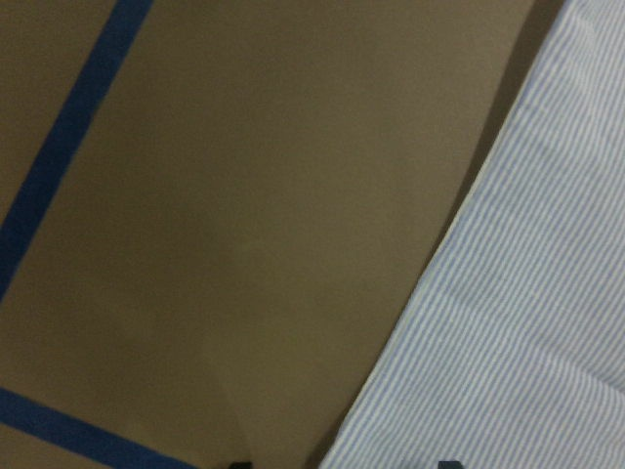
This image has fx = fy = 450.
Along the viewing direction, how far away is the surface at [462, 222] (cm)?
About 15.6 centimetres
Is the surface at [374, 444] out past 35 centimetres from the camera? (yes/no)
No
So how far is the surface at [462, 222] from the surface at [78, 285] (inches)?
About 5.0 inches
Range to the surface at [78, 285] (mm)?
About 142 millimetres
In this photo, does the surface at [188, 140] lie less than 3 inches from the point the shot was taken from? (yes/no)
No
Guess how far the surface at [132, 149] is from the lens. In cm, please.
About 14.5 centimetres
